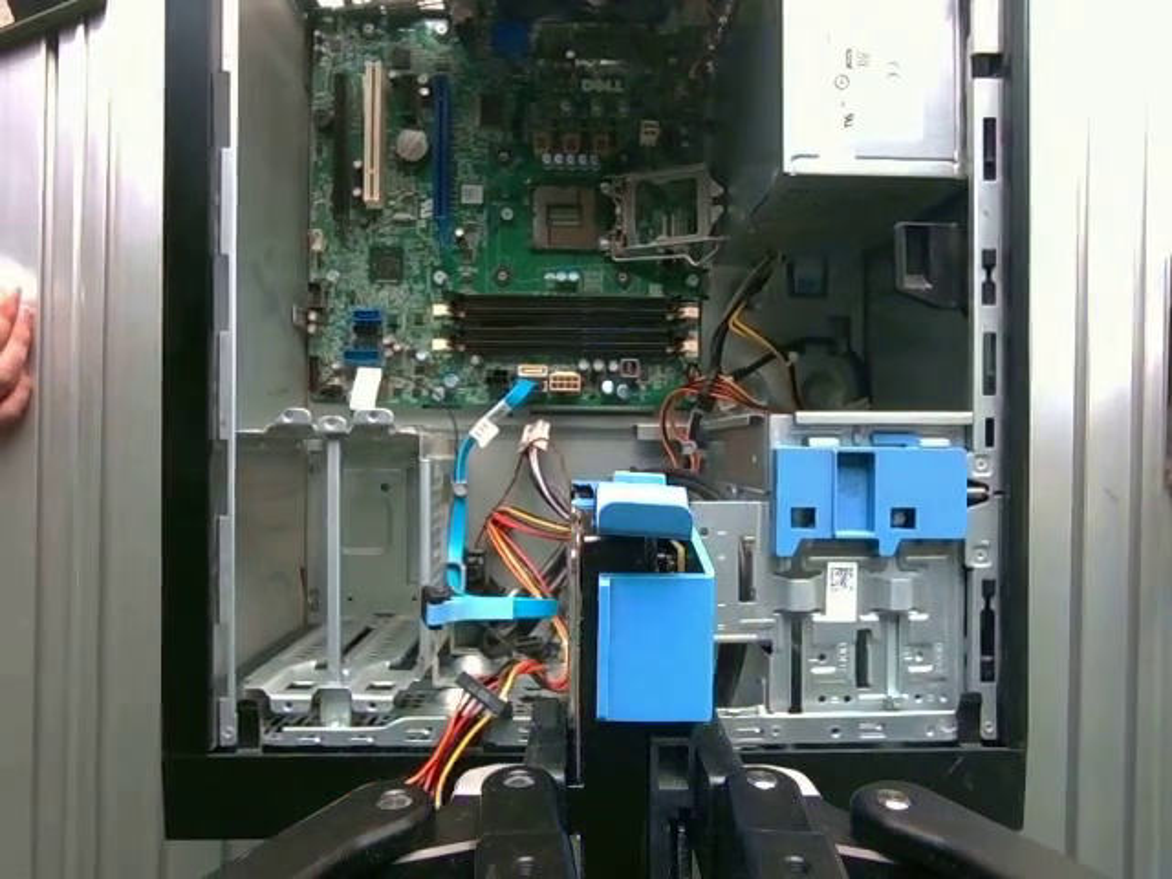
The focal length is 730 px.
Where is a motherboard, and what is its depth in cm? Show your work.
Pixel: (515, 196)
Edges: (312, 202), (717, 217)
Size in the image = sqrt((717 - 312)^2 + (217 - 202)^2) = 405 px
Physical size: about 24.8 cm
Distance = focal length * physical size / size in the image = 730 * 24.8 / 405 = 44.7 cm
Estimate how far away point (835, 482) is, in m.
0.300
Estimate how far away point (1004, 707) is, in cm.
30.3
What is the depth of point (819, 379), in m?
0.465
